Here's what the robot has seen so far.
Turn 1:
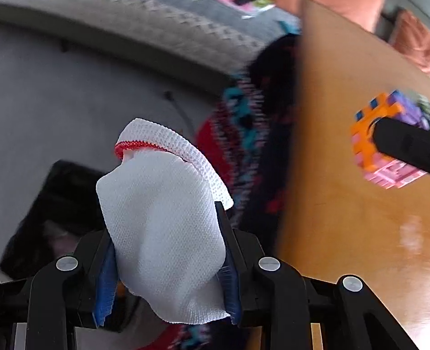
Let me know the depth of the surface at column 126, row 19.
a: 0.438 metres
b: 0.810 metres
b: 0.810 metres
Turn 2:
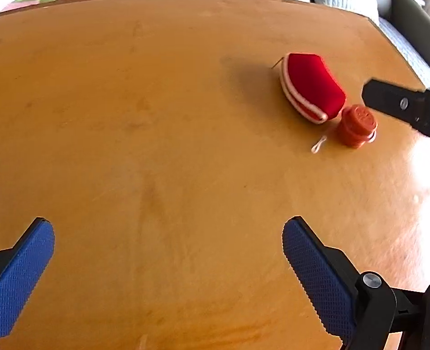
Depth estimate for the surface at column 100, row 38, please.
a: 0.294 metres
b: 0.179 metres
a: 0.294 metres
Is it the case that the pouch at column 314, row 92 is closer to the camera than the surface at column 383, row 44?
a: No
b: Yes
b: Yes
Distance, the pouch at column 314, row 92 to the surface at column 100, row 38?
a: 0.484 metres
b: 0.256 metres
b: 0.256 metres
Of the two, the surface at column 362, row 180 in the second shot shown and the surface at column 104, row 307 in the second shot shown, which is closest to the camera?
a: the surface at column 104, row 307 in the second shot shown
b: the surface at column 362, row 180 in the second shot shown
a: the surface at column 104, row 307 in the second shot shown
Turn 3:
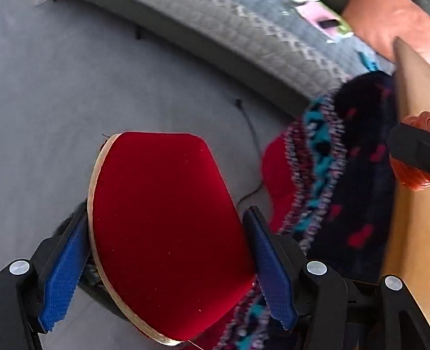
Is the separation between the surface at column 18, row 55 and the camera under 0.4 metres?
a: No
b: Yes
a: No
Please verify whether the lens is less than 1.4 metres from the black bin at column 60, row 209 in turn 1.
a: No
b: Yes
b: Yes
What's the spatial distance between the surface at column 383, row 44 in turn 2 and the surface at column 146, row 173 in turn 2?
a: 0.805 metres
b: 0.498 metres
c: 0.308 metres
b: 0.498 metres
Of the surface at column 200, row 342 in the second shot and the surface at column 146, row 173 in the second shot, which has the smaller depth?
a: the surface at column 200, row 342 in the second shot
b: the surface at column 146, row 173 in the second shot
a: the surface at column 200, row 342 in the second shot
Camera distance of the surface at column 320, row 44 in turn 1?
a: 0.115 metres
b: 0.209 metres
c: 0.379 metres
c: 0.379 metres
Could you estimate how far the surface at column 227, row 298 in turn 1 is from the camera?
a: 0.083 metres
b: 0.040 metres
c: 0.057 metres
a: 0.083 metres
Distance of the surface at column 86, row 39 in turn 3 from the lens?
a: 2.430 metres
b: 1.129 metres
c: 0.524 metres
b: 1.129 metres
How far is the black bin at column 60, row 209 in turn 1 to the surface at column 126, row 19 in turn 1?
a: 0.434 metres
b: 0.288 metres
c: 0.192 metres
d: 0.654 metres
d: 0.654 metres
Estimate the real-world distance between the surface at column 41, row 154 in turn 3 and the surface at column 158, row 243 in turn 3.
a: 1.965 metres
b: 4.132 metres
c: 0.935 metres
c: 0.935 metres
